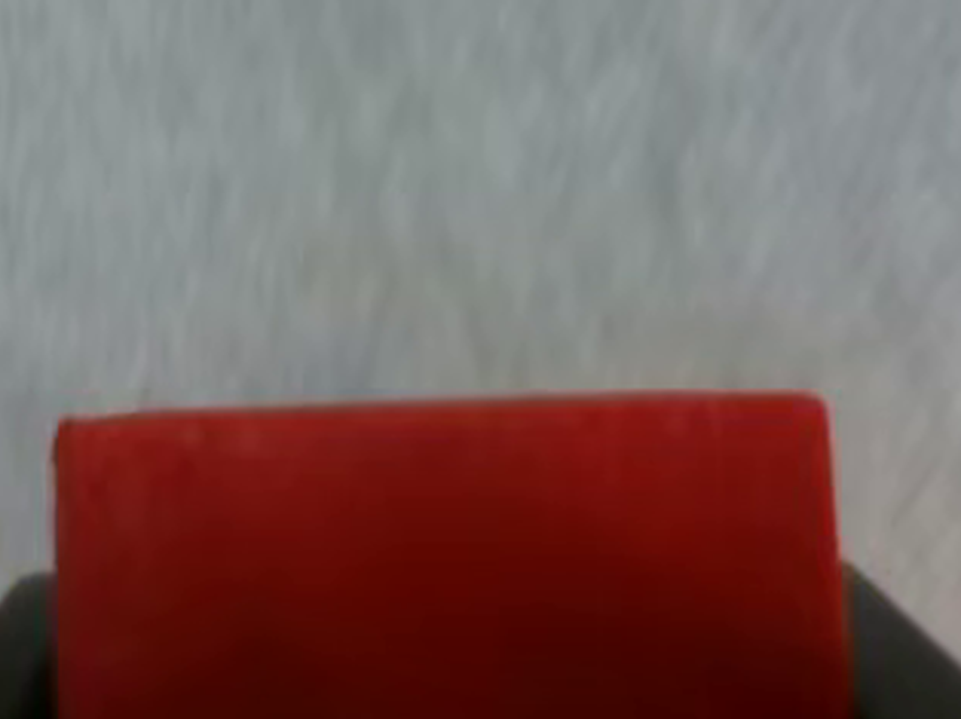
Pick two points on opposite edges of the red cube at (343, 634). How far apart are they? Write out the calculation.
True size ≈ 3.8 cm
Edges: (53, 634), (846, 634)
Apparent size = 846 - 53 = 793 px
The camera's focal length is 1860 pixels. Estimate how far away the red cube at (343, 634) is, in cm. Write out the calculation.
Distance from the camera = focal length * true size / apparent size = 1860 * 3.8 / 793 = 8.9 cm
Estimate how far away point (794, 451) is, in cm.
9.2
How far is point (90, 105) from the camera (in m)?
0.322
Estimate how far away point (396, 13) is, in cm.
33.1
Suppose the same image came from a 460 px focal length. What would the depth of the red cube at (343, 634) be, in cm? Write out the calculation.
Distance from the camera = focal length * true size / apparent size = 460 * 3.8 / 793 = 2.2 cm
